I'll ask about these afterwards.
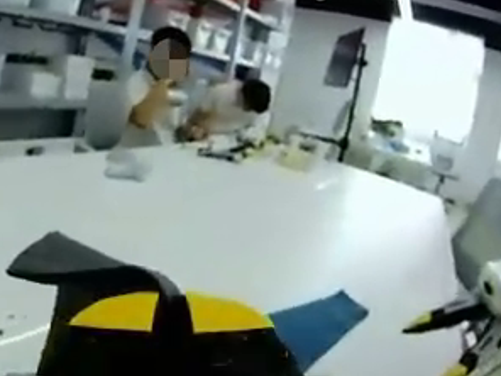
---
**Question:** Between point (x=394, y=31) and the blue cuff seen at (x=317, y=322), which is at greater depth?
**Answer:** Point (x=394, y=31).

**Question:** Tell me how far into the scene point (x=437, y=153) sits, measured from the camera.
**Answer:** 5.11 m.

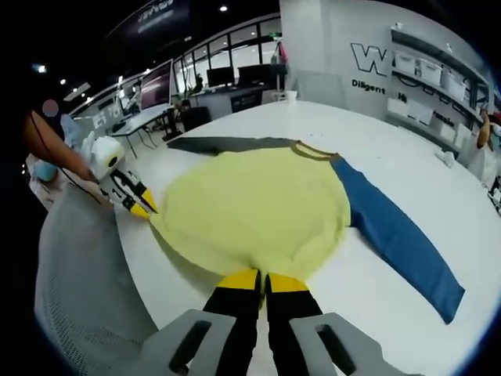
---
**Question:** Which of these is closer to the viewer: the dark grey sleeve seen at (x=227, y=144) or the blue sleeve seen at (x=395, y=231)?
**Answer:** The blue sleeve.

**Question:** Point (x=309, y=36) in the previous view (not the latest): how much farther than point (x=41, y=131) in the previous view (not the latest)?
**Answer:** 3.10 m.

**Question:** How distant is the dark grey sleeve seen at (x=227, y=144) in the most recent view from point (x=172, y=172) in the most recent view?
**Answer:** 0.18 m.

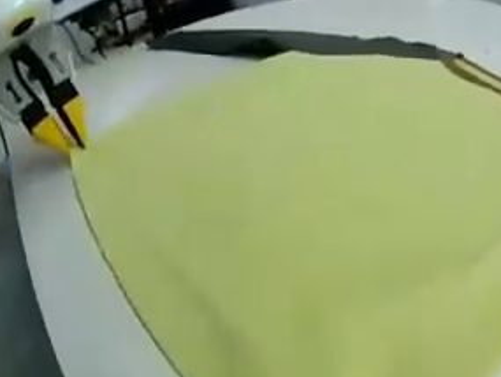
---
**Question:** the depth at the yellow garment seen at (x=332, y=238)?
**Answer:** 0.20 m.

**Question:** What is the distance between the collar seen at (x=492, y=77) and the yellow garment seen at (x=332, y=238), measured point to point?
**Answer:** 0.33 m.

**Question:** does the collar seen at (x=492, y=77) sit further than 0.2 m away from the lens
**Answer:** Yep.

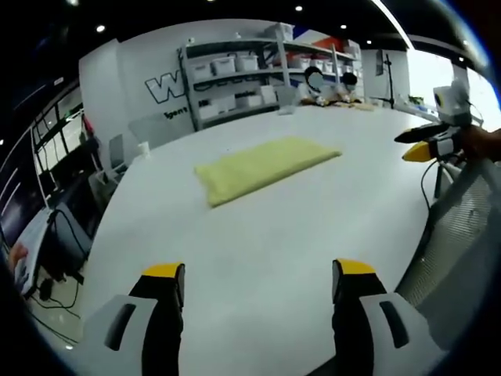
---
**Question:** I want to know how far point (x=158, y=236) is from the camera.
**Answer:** 0.26 m.

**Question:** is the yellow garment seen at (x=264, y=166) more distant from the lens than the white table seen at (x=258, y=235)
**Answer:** Yep.

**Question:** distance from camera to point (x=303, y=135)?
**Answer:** 0.60 m.

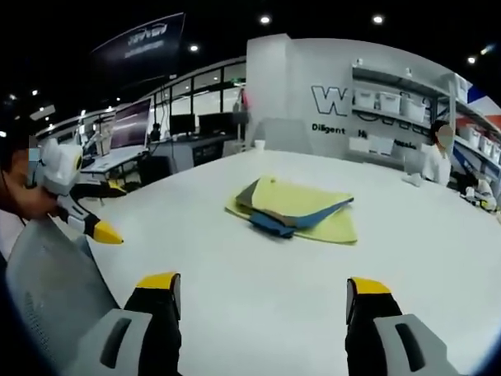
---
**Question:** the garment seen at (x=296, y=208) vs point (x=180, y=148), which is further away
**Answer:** Point (x=180, y=148).

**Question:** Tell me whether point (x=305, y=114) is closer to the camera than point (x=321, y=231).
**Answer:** Nope.

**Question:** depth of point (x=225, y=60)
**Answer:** 3.16 m.

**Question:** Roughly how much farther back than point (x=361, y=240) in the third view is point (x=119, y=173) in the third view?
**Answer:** 0.10 m.

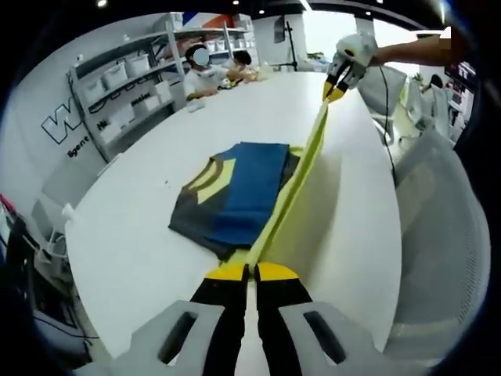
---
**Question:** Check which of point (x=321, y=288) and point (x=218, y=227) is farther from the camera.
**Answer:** Point (x=218, y=227).

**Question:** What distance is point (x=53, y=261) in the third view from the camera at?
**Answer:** 0.23 m.

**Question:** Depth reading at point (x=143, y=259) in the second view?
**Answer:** 0.21 m.

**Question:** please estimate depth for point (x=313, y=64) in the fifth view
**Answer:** 2.14 m.

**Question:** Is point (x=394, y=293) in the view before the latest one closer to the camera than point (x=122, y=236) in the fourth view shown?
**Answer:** Yep.

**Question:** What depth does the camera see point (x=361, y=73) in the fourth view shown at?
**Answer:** 3.16 m.

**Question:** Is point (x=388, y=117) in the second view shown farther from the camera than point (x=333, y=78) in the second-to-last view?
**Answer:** Nope.

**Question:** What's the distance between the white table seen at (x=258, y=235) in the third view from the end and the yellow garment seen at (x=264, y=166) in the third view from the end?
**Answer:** 0.21 m.

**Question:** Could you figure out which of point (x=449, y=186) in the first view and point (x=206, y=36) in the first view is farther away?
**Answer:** Point (x=449, y=186) in the first view.

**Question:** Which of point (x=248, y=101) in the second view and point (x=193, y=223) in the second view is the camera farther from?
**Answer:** Point (x=248, y=101) in the second view.

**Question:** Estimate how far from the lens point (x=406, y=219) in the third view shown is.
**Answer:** 0.20 m.

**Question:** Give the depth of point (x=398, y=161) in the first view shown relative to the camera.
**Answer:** 3.34 m.

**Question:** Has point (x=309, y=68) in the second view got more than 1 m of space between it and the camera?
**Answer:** Yep.

